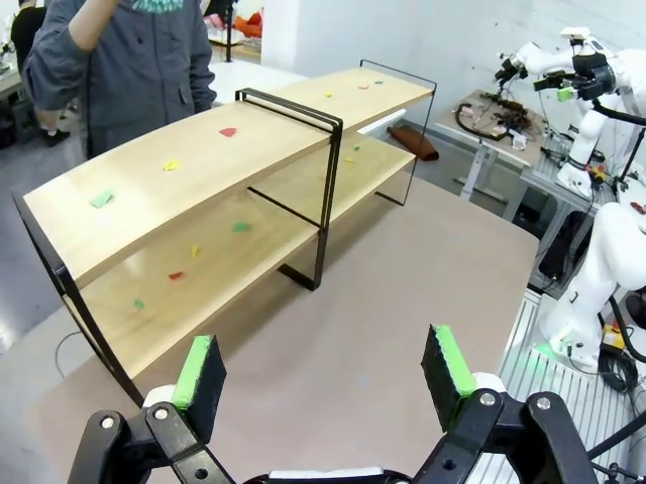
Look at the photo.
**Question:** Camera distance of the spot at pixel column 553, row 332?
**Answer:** Roughly 83 centimetres

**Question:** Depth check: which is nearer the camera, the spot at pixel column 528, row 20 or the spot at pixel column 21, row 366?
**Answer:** The spot at pixel column 21, row 366

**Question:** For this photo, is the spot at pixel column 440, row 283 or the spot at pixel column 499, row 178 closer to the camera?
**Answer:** The spot at pixel column 440, row 283

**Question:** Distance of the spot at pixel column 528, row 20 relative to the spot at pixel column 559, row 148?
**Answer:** Roughly 140 centimetres

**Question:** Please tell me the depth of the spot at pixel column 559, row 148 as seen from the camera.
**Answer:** Roughly 196 centimetres

